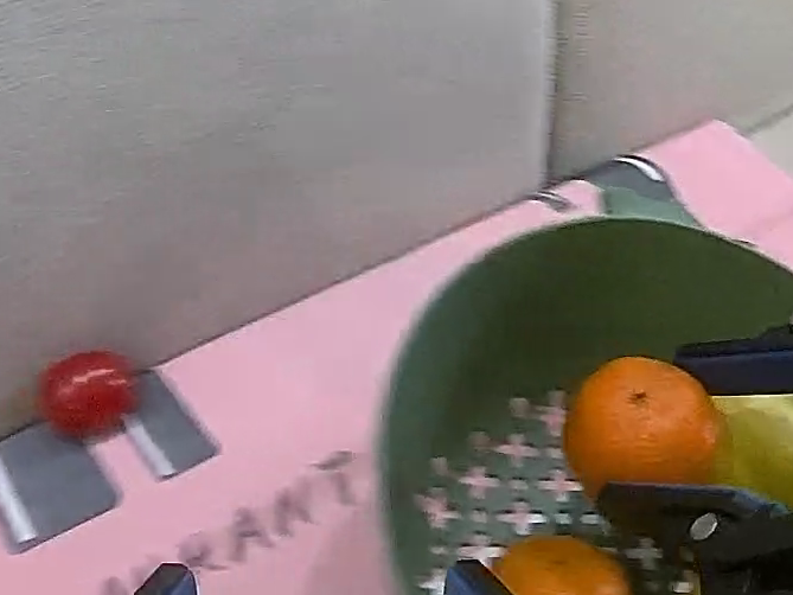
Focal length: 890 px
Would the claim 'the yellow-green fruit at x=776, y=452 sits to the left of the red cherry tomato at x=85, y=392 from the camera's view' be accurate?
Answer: no
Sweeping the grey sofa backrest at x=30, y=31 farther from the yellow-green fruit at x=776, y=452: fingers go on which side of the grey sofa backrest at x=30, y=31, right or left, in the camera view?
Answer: right
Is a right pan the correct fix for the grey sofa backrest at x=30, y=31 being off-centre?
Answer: no
